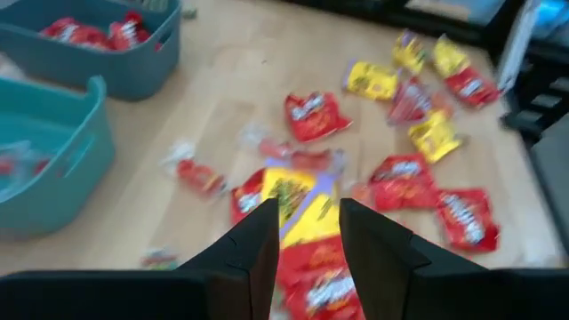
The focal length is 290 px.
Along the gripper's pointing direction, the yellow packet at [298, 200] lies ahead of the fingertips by 160 mm.
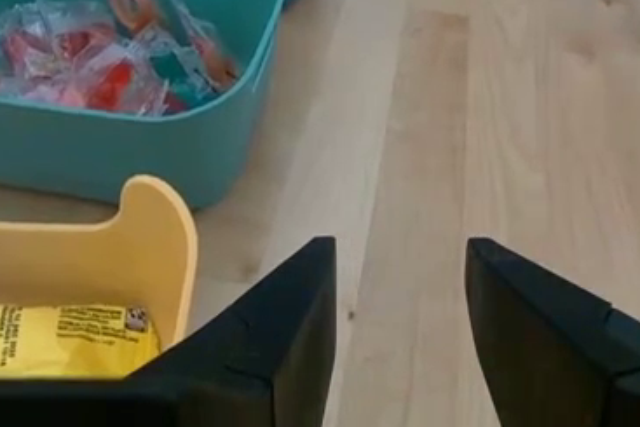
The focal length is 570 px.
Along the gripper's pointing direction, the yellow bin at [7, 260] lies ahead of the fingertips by 84 mm.
